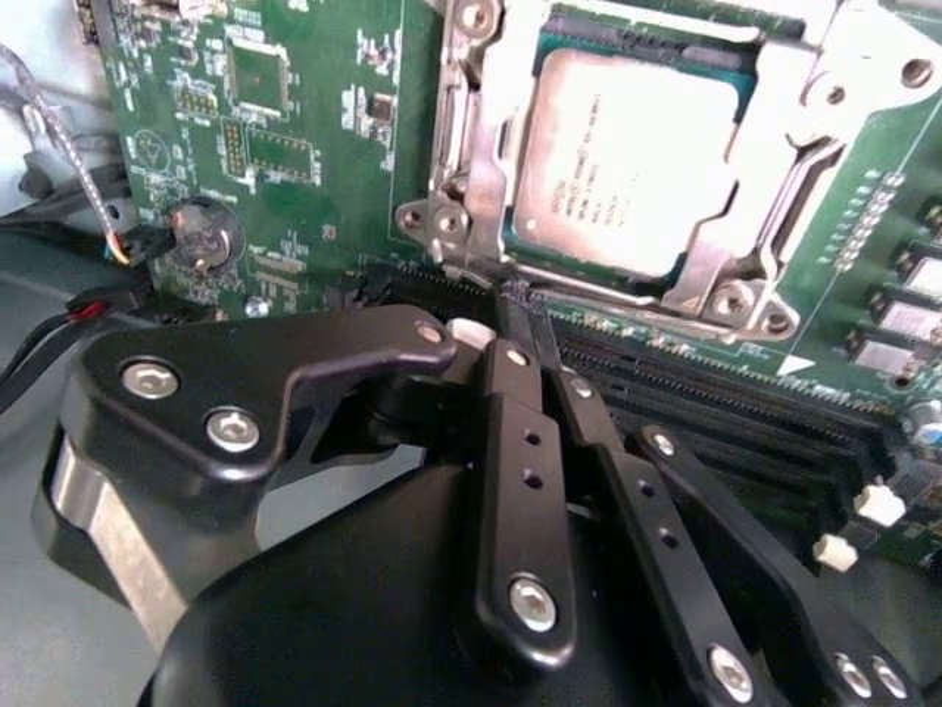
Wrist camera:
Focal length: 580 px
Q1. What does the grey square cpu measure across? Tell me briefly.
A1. 1.7 in wide.

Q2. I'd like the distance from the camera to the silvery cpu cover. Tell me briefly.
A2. Roughly 5.4 in.

